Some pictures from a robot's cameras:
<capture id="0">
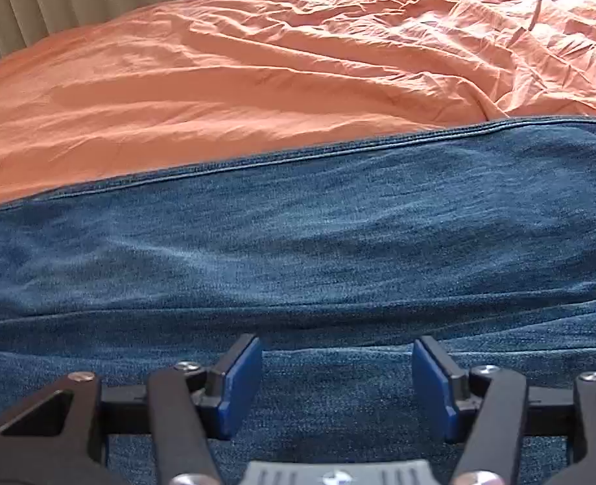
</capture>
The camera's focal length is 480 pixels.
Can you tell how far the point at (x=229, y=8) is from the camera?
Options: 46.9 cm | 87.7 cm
87.7 cm
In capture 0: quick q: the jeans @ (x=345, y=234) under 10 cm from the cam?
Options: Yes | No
No
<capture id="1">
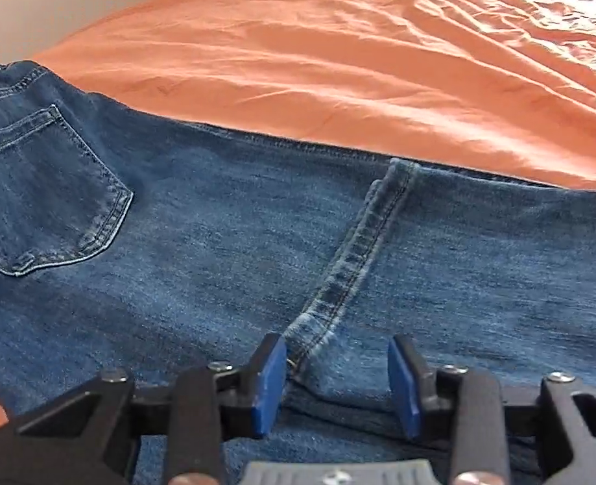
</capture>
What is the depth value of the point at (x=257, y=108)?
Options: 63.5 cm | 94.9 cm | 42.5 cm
42.5 cm
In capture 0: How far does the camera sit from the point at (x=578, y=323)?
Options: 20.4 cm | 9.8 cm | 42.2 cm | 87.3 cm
20.4 cm
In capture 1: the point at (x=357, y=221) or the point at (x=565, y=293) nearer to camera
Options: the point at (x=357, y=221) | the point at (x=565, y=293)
the point at (x=565, y=293)
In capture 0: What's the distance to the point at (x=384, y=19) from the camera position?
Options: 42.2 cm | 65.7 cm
65.7 cm
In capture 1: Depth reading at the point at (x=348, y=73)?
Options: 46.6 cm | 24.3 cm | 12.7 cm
46.6 cm
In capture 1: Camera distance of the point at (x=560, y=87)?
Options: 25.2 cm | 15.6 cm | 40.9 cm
40.9 cm
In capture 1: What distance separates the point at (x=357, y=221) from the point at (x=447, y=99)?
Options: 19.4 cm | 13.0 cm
19.4 cm
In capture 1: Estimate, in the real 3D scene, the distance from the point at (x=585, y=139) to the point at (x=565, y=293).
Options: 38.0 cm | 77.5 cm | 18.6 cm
18.6 cm
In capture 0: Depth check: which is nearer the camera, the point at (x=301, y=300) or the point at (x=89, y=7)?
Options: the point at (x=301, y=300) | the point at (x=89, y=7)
the point at (x=301, y=300)
